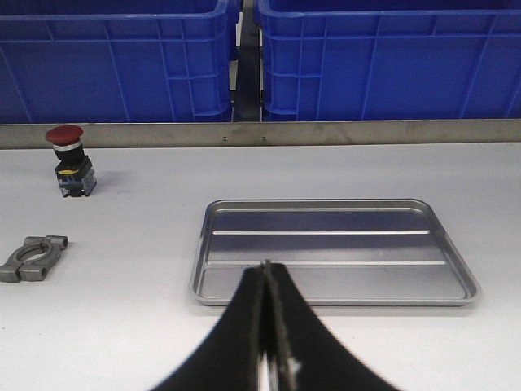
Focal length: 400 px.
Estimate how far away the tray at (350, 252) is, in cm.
36.0
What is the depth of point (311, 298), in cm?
32.2
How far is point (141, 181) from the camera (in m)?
0.48
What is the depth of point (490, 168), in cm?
49.0
